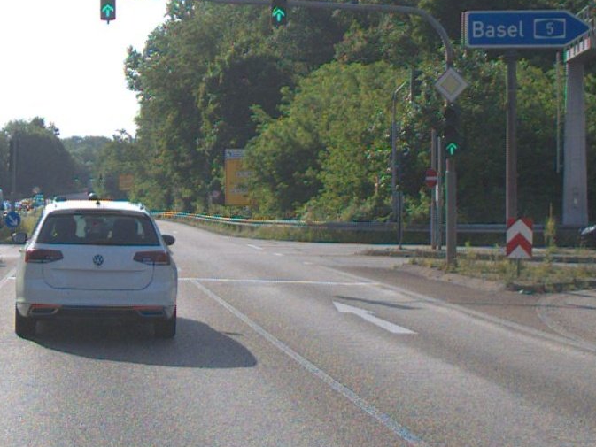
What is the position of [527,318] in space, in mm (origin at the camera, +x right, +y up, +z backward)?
(3189, -1261, -20749)

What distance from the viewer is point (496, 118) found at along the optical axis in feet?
199

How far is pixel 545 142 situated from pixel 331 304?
40970 mm

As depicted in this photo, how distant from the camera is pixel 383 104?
2682 inches

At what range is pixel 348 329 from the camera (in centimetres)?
1787

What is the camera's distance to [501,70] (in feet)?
231

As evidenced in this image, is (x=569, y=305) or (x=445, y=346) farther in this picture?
(x=569, y=305)

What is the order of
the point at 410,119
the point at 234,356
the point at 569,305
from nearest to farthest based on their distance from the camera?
the point at 234,356 → the point at 569,305 → the point at 410,119

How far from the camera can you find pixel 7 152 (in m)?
51.8

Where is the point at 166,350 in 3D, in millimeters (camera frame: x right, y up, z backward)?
(-1334, -1233, -14538)

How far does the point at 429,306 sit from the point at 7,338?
28.8ft

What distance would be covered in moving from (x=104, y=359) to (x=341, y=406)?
366cm

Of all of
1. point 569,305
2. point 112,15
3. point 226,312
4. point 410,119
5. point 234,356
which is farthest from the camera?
point 410,119

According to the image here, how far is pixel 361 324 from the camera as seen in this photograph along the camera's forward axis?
1835cm

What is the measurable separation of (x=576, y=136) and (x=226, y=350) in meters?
44.3

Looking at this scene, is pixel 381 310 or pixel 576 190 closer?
pixel 381 310

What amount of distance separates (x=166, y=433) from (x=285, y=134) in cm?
6943

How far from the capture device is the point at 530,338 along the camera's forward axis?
17.7m

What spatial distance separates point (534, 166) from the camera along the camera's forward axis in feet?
199

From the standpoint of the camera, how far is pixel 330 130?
250 feet

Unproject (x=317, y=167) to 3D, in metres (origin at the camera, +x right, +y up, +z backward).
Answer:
(1.02, 2.87, -77.81)

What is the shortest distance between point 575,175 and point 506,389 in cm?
4592

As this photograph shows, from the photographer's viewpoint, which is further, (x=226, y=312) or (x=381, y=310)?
(x=381, y=310)
